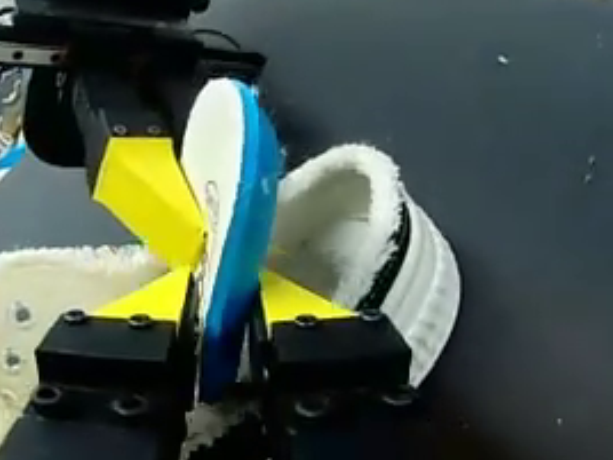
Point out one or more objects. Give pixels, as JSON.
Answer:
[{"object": "insole", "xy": [232, 177]}]

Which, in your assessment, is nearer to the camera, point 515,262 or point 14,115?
point 515,262

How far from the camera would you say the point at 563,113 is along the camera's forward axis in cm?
17.3

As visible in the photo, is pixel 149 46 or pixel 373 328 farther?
pixel 149 46

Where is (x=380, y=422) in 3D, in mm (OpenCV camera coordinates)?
(13, 32, 75)

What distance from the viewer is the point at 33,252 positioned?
0.137 meters

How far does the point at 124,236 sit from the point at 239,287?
220 millimetres

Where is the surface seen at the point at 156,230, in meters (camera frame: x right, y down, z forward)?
(-0.043, 0.001, 0.136)

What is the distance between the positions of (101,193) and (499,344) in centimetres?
13.3

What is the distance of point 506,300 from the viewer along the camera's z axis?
151mm

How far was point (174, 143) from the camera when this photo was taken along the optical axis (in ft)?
0.493

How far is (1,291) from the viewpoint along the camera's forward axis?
13.0 centimetres

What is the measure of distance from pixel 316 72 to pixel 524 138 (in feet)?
0.499

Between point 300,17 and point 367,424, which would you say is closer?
point 367,424

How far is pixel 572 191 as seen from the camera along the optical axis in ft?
0.512

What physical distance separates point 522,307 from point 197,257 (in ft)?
0.339

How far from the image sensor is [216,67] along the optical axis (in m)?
0.200

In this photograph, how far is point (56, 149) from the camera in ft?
0.693
